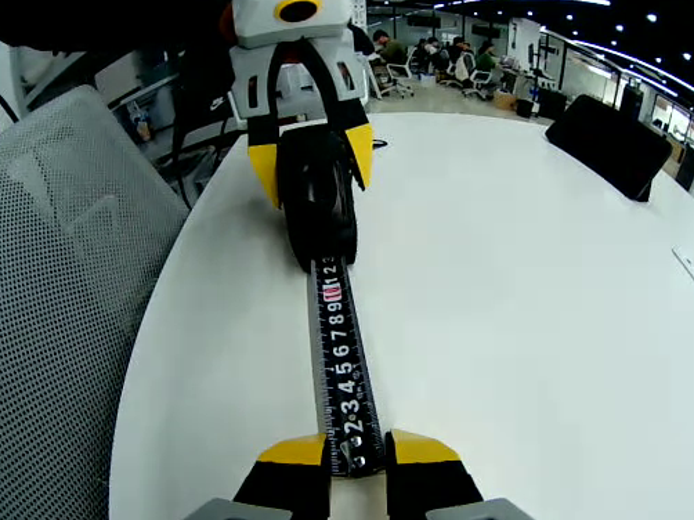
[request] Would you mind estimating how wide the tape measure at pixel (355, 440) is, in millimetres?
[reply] 25 mm or so.
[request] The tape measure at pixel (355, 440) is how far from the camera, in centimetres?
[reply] 11 cm or so.
